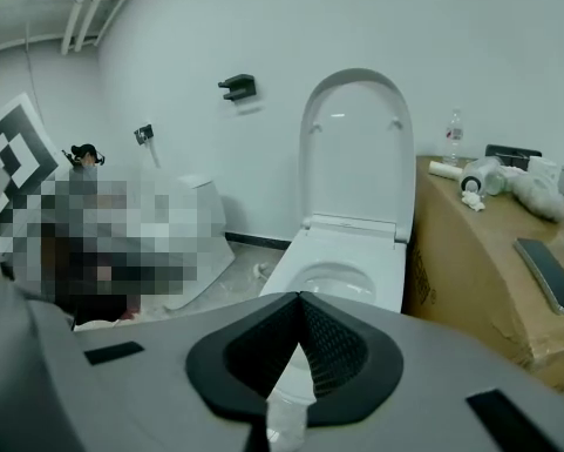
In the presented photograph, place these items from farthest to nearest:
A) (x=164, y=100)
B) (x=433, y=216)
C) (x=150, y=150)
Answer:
1. (x=150, y=150)
2. (x=164, y=100)
3. (x=433, y=216)

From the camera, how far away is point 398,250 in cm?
46.2

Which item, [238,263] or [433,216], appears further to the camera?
[238,263]

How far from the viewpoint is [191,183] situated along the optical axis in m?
0.919

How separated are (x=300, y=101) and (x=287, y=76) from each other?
0.135 metres

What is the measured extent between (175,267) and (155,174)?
1113 mm

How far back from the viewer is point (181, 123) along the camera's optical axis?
1.053m

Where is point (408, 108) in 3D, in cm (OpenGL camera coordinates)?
(33.5, 30.9, -33.8)

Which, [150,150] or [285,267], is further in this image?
[150,150]

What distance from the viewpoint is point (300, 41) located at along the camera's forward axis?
1.750 feet

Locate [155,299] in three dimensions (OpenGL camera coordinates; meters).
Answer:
(-0.855, -0.509, -1.045)

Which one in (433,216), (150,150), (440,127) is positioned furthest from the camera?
(150,150)

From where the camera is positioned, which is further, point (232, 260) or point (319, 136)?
point (232, 260)

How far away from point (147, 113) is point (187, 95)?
1.925 ft

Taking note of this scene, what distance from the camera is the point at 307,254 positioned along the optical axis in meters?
0.551

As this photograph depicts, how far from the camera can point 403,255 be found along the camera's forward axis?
0.441 meters

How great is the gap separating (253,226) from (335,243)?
2.634 feet

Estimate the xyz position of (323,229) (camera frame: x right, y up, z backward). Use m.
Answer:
(0.146, -0.014, -0.620)

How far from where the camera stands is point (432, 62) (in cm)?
36.7

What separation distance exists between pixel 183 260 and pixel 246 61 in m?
1.107

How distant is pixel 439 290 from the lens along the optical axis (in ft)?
0.944

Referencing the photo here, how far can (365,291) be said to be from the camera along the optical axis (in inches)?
21.46

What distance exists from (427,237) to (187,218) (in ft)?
3.736
